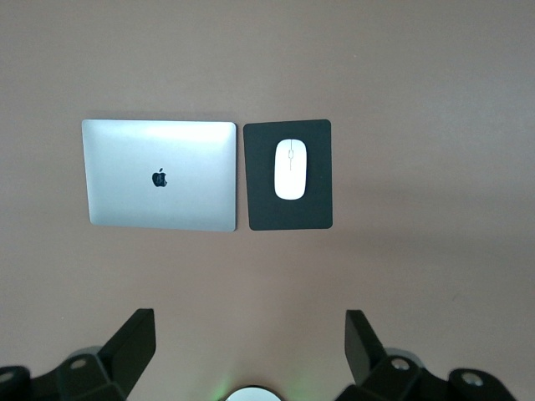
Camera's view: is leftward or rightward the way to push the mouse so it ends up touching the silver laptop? leftward
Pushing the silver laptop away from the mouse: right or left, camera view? left
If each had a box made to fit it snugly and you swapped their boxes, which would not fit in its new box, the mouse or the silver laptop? the silver laptop
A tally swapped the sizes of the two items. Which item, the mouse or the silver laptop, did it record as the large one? the mouse
